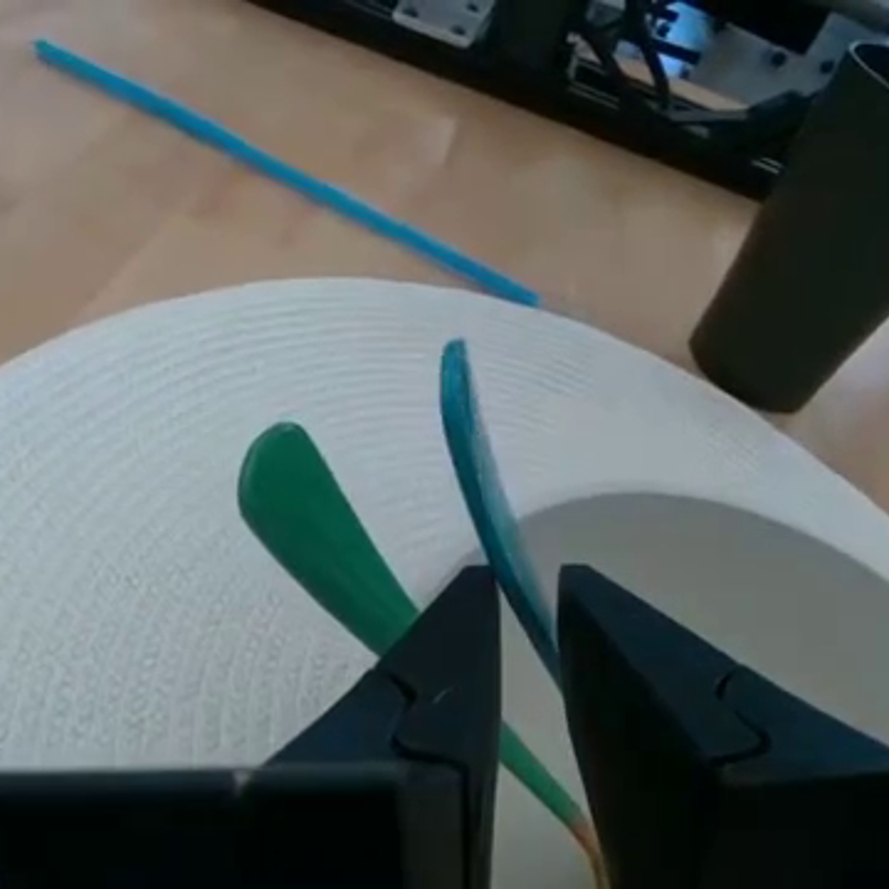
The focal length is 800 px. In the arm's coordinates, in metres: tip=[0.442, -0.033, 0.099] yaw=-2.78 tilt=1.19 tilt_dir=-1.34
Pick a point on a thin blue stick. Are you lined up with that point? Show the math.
Thin blue stick: pixel (109, 82)
Going straight down, the gripper lands at: (353, 853)
Error right in the picture ≈ -0.146 m
Error up in the picture ≈ 0.311 m
Picture right, in the arm's axes = (cos(yaw), sin(yaw)) = (cos(-2.78), sin(-2.78)) = (-0.935, -0.354)
Picture up, in the arm's axes = (-sin(yaw), cos(yaw)) = (0.354, -0.935)
Move = error right · picture right + error up · picture up = -0.146 · (-0.935, -0.354) + 0.311 · (0.354, -0.935) = (0.247, -0.239) m
Target = tip + move = (0.442, -0.033) + (0.247, -0.239) = (0.689, -0.272) m
Length of the move = √(0.247² + (-0.239)²) = 0.344 m
Lined up (within 0.02 m)? 0.344 ≥ 0.02, so no
